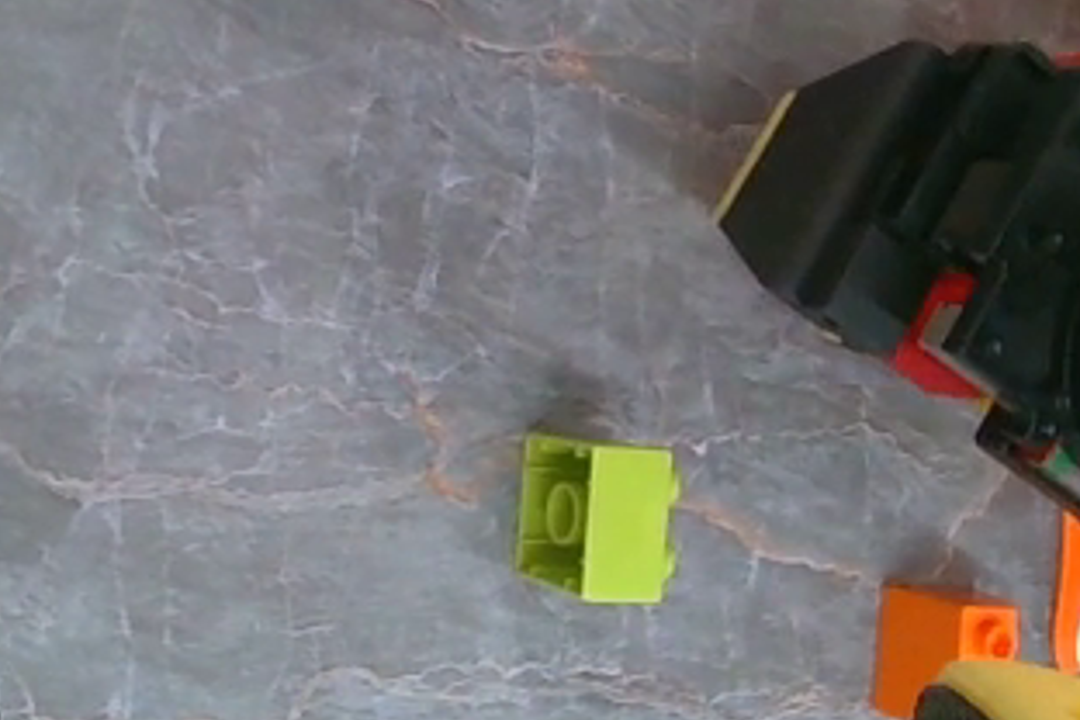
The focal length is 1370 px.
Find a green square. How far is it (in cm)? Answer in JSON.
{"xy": [597, 496], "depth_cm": 27.9}
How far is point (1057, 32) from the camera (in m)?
0.381
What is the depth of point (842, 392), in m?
0.344
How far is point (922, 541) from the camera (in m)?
0.351
